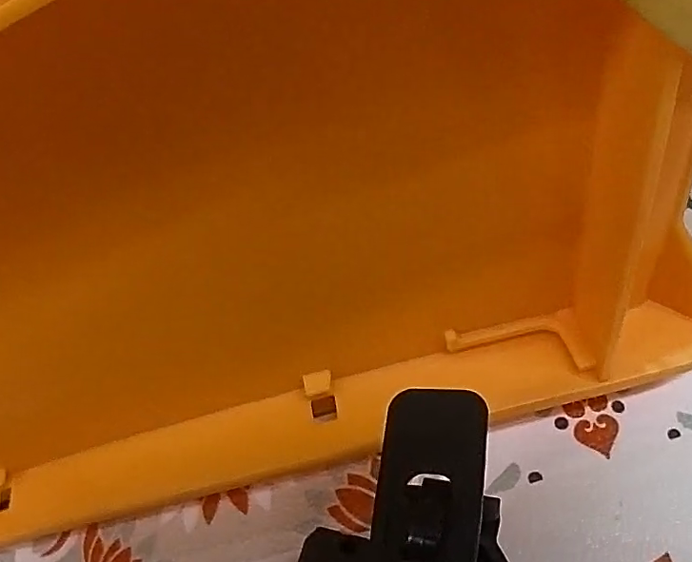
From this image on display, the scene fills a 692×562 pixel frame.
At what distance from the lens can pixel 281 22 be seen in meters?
0.067

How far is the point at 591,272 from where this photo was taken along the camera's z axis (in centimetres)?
10.6

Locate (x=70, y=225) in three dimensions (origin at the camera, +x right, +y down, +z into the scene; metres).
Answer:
(-0.044, -0.011, 0.086)

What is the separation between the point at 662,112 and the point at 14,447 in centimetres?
15.3

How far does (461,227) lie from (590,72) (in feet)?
0.118

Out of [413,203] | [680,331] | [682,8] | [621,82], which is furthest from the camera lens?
[680,331]

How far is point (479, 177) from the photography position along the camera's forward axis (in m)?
0.093

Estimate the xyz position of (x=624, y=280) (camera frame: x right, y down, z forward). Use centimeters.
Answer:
(4.8, -0.2, 9.4)

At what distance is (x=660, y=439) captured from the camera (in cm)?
12.0

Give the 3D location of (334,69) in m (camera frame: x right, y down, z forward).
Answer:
(-0.003, -0.028, 0.074)

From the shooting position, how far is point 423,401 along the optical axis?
8.6cm

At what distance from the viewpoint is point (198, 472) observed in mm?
125

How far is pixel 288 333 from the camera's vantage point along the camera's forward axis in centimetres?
11.7

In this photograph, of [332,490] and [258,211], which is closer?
[258,211]

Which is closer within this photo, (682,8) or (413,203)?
(682,8)

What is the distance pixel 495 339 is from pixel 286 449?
0.170 feet

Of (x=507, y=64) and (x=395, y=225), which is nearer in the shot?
(x=507, y=64)

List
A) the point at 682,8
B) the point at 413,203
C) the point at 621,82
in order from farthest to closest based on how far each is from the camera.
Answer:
the point at 413,203 → the point at 621,82 → the point at 682,8

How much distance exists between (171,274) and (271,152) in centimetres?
3.0

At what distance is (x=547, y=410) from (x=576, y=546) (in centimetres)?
3.5

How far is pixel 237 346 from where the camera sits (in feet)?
0.386

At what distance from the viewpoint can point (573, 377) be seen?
0.386 ft

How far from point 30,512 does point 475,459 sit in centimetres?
11.9
